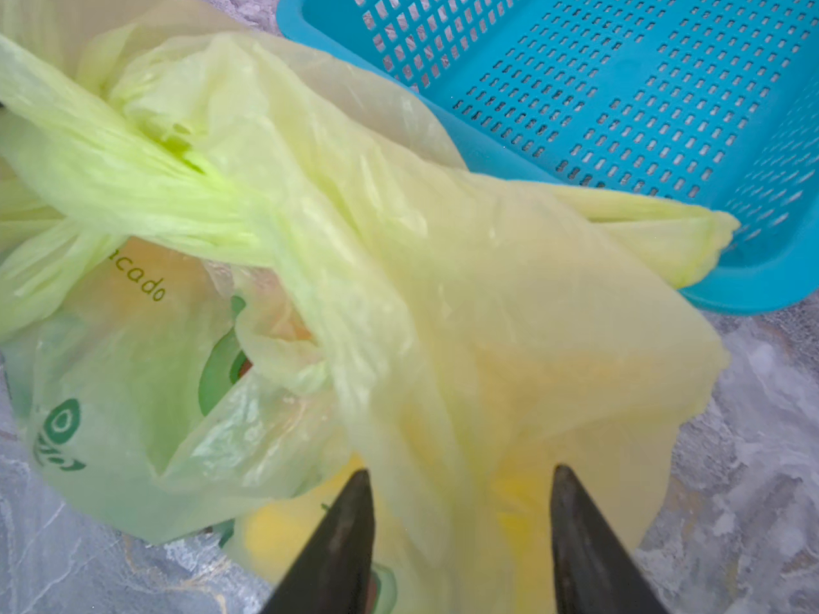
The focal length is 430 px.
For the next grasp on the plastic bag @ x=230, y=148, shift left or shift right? Pretty sure it's left.
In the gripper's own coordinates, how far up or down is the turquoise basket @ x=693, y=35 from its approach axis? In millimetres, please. The TCP, moving up or down in gripper coordinates to center on the turquoise basket @ x=693, y=35, needs to go 72 millimetres up.
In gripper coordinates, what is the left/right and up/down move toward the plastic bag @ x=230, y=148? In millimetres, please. The alignment correction needed for the plastic bag @ x=230, y=148 in the gripper frame is 43 millimetres left and 65 millimetres up.
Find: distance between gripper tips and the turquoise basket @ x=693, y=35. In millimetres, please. The fingertips are 336 millimetres from the turquoise basket @ x=693, y=35.
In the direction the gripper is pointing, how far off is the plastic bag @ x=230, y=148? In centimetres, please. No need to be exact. Looks like 2 centimetres.
